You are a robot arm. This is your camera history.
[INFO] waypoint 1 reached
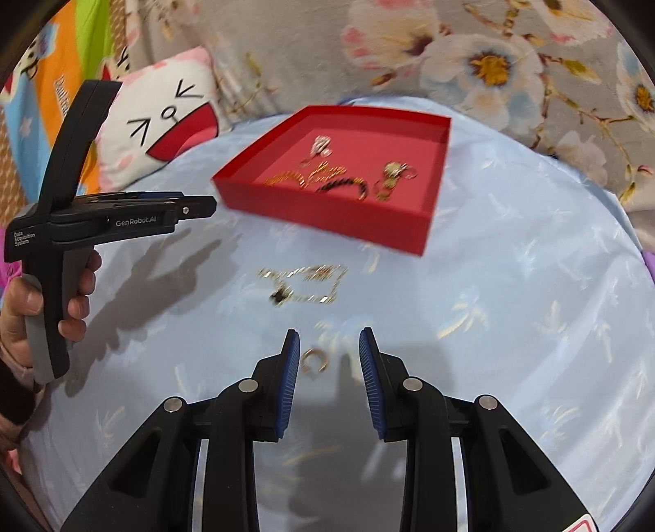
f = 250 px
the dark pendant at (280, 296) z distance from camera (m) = 0.20
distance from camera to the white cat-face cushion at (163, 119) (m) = 0.39
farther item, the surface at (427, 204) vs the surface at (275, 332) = surface at (427, 204)
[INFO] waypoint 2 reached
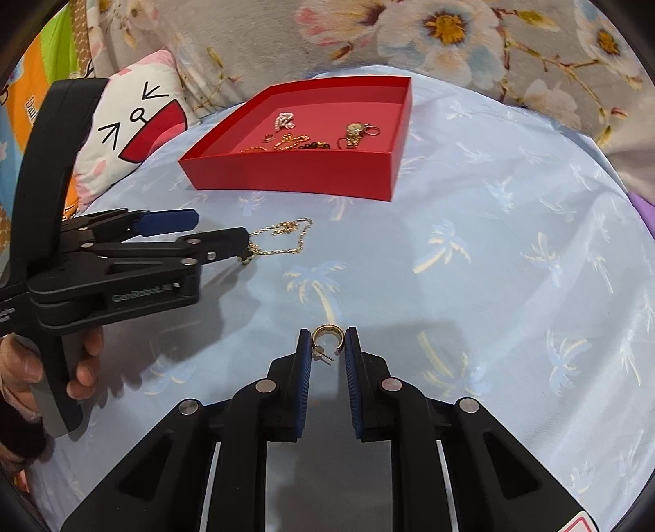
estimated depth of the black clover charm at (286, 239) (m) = 0.19
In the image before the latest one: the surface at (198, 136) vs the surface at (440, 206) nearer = surface at (440, 206)
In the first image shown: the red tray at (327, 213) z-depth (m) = 0.22
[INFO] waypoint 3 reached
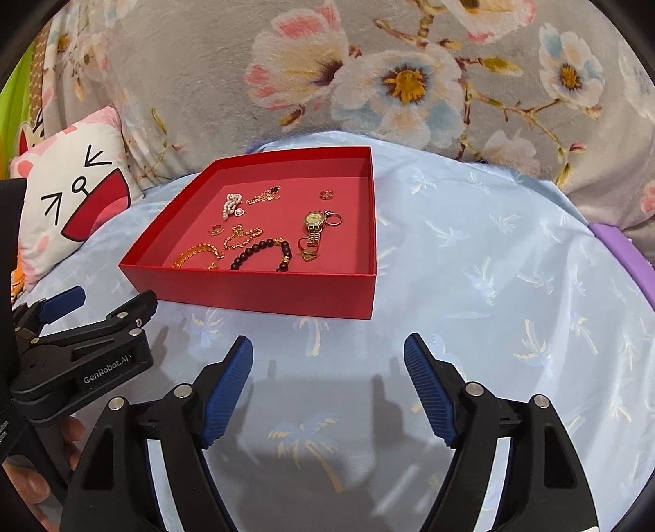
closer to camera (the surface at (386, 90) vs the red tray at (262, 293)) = red tray at (262, 293)
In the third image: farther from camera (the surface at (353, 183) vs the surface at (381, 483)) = surface at (353, 183)
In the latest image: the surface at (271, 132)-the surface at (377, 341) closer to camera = surface at (377, 341)
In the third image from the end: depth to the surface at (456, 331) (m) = 0.16
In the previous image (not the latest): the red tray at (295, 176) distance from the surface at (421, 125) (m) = 0.20
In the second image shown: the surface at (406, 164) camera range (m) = 0.24
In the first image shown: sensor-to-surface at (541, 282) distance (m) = 0.18
